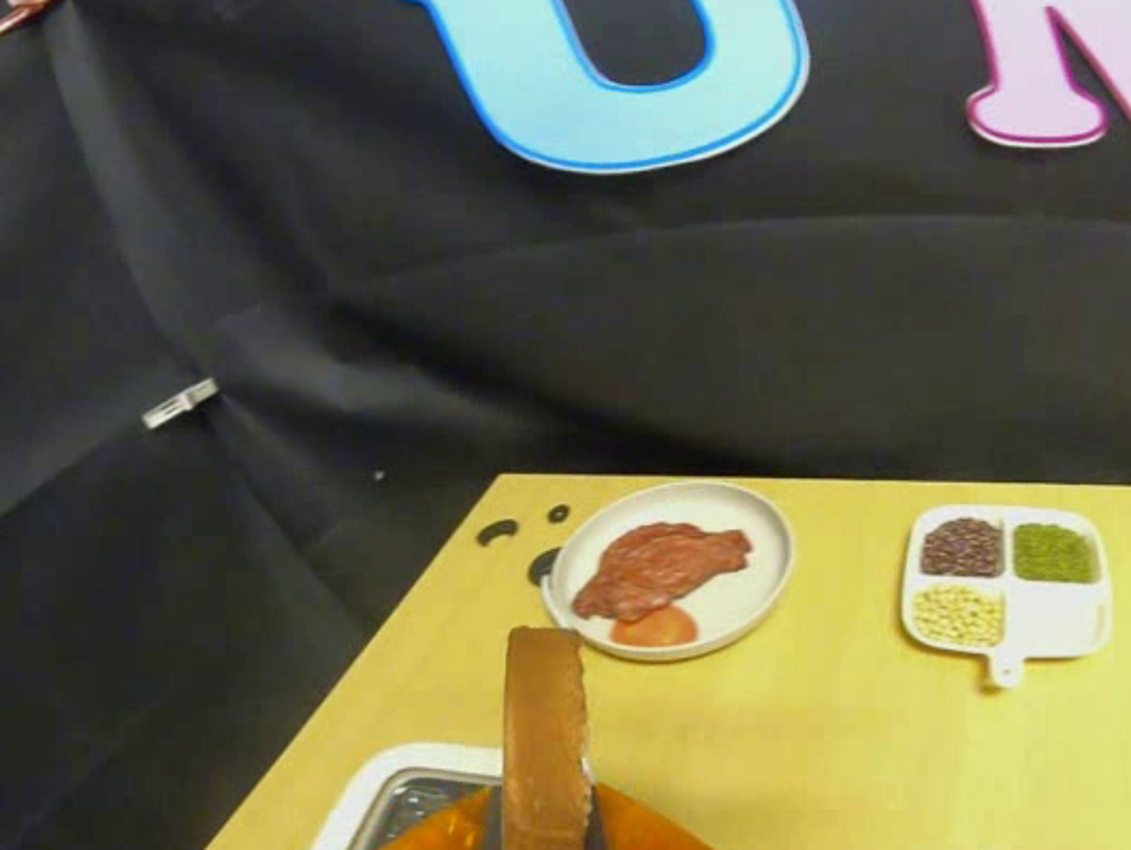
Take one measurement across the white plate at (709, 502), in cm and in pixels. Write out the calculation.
True size: about 21.8 cm
Edge pixels: (550, 613), (791, 532)
Apparent size = sqrt((791 - 550)^2 + (613 - 532)^2) = 254 px
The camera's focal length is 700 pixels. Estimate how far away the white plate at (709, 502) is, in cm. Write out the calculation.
Depth = focal length * true size / apparent size = 700 * 21.8 / 254 = 60.1 cm
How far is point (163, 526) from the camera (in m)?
0.780
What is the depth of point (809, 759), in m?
0.399
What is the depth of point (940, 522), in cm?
52.5
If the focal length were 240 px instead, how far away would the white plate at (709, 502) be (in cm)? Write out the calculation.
Depth = focal length * true size / apparent size = 240 * 21.8 / 254 = 20.6 cm
